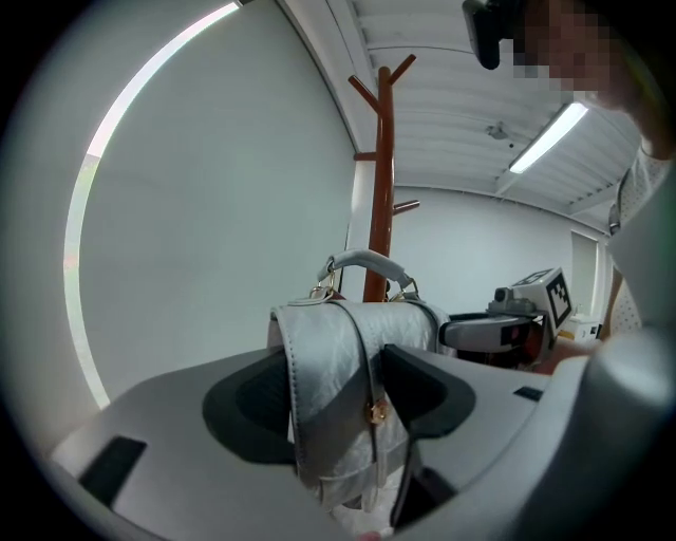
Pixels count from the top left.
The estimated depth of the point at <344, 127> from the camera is 121 centimetres.
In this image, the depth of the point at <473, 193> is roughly 211 centimetres.
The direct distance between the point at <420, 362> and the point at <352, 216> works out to 177 centimetres.
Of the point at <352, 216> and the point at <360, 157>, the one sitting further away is the point at <352, 216>.
